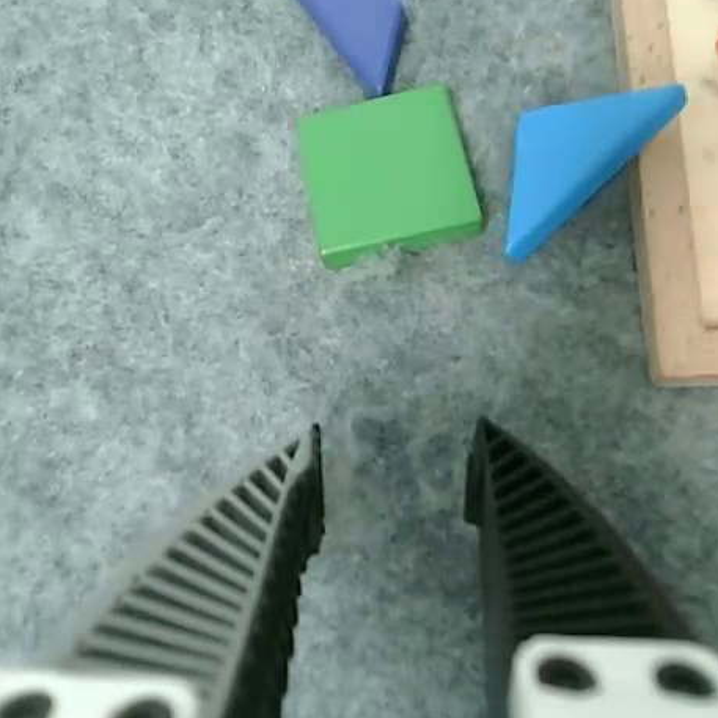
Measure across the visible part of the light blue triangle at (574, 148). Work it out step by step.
Physical span ~ 2.2 cm
Opposite edges: (537, 108), (606, 182)
Span in pixels = sqrt((606 - 537)**2 + (182 - 108)**2) = 101 px
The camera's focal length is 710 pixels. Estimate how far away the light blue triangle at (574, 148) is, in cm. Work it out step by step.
Depth = focal length * physical span / span in pixels = 710 * 2.2 / 101 = 15.5 cm
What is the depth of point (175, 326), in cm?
16.2
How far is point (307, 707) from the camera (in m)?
0.14
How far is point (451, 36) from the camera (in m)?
0.17
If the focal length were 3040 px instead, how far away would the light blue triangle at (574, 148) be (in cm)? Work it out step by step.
Depth = focal length * physical span / span in pixels = 3040 * 2.2 / 101 = 66.2 cm
